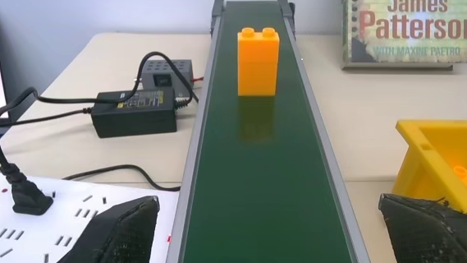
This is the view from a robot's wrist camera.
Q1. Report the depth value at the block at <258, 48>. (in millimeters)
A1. Estimated at 246 mm.

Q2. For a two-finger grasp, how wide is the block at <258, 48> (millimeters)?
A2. About 31 mm.

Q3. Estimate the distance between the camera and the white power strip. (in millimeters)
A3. Somewhere near 216 mm.

